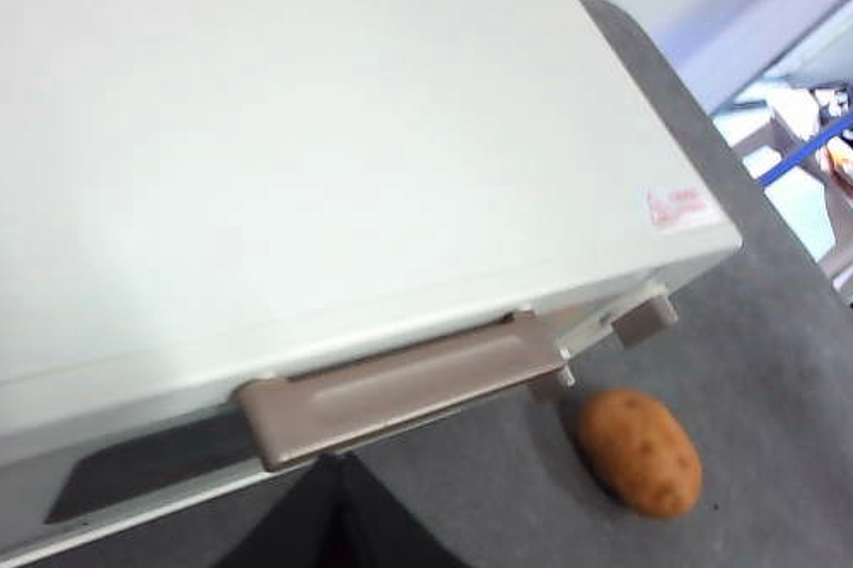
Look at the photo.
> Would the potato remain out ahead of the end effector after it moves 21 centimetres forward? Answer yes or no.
Yes.
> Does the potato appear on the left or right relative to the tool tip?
Right.
